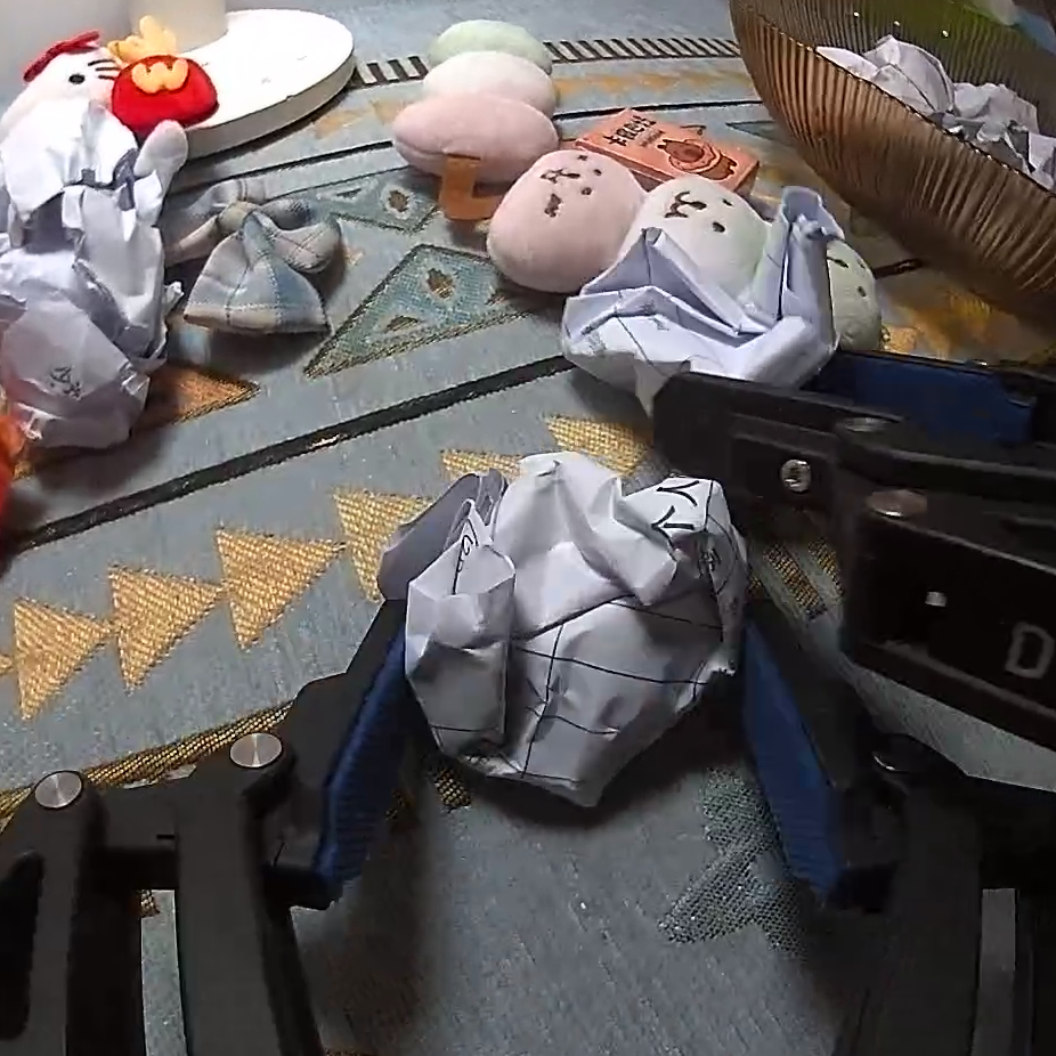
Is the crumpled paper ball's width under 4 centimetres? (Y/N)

N.

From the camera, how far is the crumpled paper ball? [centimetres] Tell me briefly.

Around 10 centimetres.

